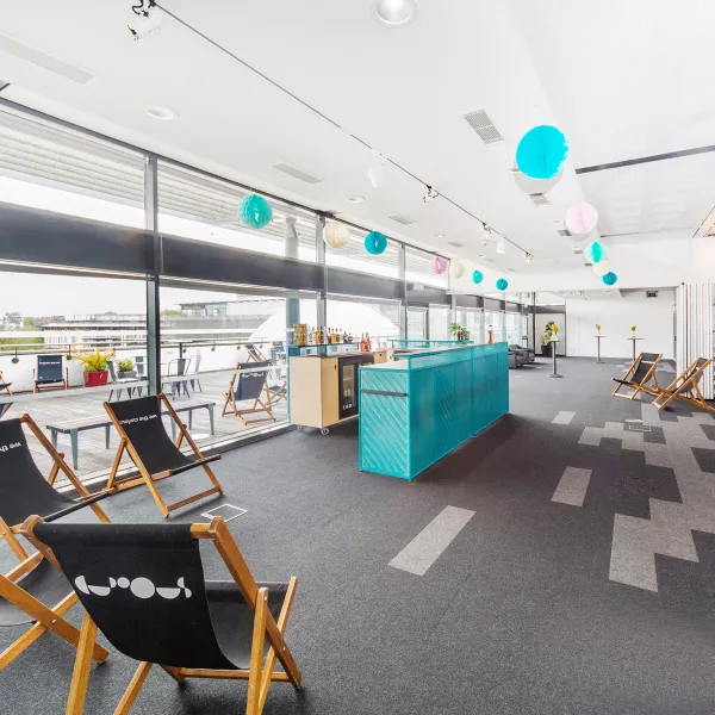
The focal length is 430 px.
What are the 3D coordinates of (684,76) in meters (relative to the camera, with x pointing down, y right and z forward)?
(-2.03, 2.36, 3.13)

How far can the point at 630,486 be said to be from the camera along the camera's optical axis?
3.90 metres

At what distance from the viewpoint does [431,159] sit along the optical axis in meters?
4.46

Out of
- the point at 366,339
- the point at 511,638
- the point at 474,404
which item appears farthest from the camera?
the point at 366,339

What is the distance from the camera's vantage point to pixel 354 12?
239 centimetres

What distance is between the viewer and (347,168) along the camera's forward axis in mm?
4688

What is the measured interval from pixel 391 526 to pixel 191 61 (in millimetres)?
3453

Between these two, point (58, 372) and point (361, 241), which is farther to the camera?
point (361, 241)

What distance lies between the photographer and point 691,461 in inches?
180

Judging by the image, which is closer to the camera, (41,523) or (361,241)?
(41,523)

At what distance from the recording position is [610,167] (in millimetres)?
4902

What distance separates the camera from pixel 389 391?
13.8 ft

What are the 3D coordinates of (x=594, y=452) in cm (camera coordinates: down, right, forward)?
(108, 270, 496)

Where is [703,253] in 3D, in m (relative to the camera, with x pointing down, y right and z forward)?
(-2.10, 6.97, 8.75)

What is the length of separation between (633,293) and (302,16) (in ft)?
60.0

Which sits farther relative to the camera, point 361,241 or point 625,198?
point 361,241

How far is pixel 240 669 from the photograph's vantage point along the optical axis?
1.40m

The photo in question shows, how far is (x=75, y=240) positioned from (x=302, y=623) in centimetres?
368

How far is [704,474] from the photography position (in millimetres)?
4176

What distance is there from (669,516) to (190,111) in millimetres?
4873

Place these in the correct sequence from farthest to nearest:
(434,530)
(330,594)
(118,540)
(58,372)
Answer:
(58,372) > (434,530) > (330,594) > (118,540)

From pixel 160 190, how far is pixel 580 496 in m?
5.39

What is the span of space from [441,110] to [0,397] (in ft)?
13.7
